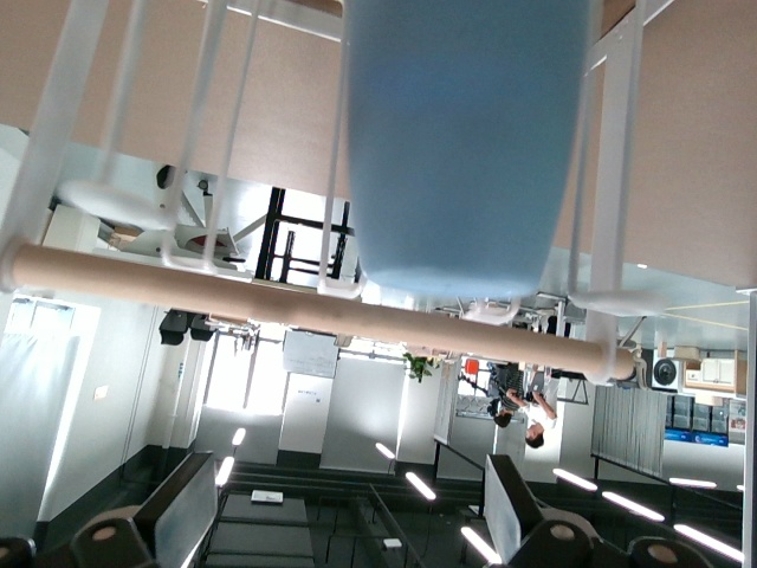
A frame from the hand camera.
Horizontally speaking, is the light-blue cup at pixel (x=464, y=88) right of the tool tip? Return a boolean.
True
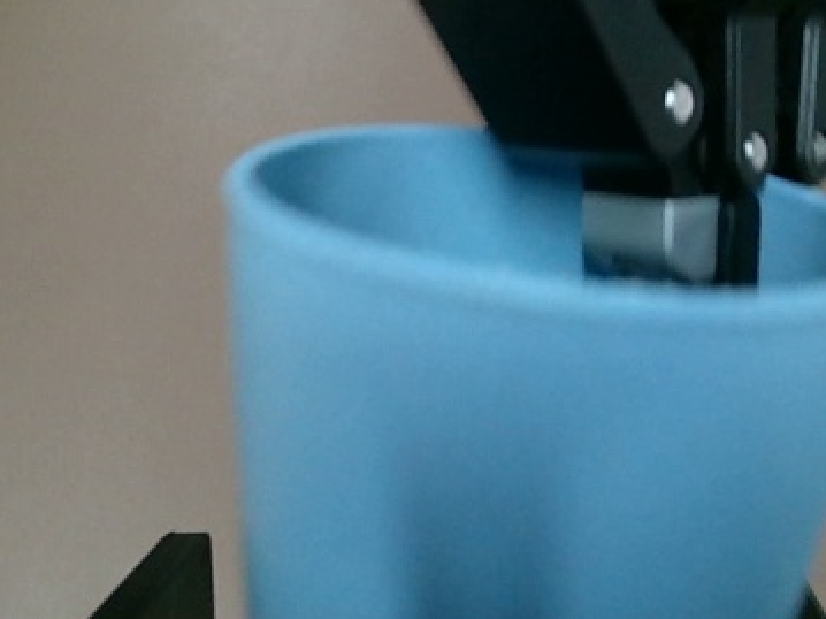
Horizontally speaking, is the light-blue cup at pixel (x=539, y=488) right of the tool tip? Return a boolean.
True
